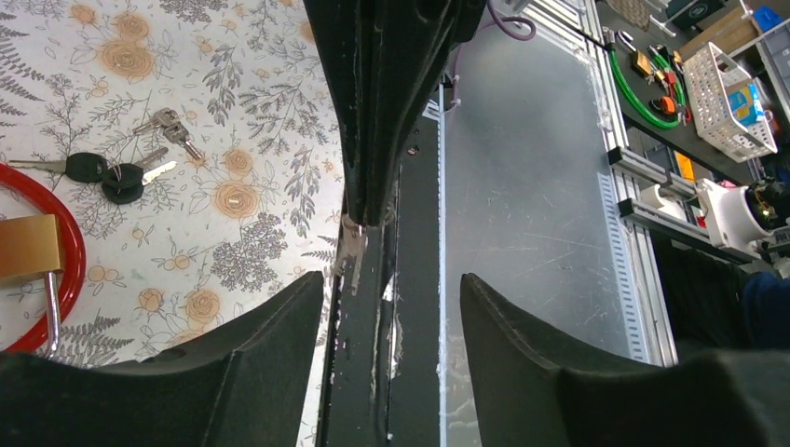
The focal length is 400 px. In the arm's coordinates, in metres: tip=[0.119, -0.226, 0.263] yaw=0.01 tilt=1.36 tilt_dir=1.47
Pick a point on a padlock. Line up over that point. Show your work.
Padlock: pixel (31, 253)
Spot straight below the gripper: (260, 362)
Error right in the image ≈ -0.172 m
Error up in the image ≈ 0.058 m
Image right, in the arm's axes = (cos(yaw), sin(yaw)) = (cos(0.01), sin(0.01)) = (1.000, 0.010)
Image up, in the arm's axes = (-sin(yaw), cos(yaw)) = (-0.010, 1.000)
Move = error right * image right + error up * image up = -0.172 * (1.000, 0.010) + 0.058 * (-0.010, 1.000) = (-0.173, 0.056) m
Target = tip + move = (0.119, -0.226) + (-0.173, 0.056) = (-0.054, -0.170) m
Distance to move = sqrt((-0.173)^2 + 0.056^2) = 0.182 m
Lined up already (within 0.02 m)? 0.182 >= 0.02, so no
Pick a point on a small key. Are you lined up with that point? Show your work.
Small key: pixel (176, 134)
Spot straight below the gripper: (260, 362)
Error right in the image ≈ -0.111 m
Error up in the image ≈ 0.199 m
Image right, in the arm's axes = (cos(yaw), sin(yaw)) = (cos(0.01), sin(0.01)) = (1.000, 0.010)
Image up, in the arm's axes = (-sin(yaw), cos(yaw)) = (-0.010, 1.000)
Move = error right * image right + error up * image up = -0.111 * (1.000, 0.010) + 0.199 * (-0.010, 1.000) = (-0.113, 0.198) m
Target = tip + move = (0.119, -0.226) + (-0.113, 0.198) = (0.006, -0.028) m
Distance to move = sqrt((-0.113)^2 + 0.198^2) = 0.228 m
Lined up (within 0.02 m)? 0.228 >= 0.02, so no
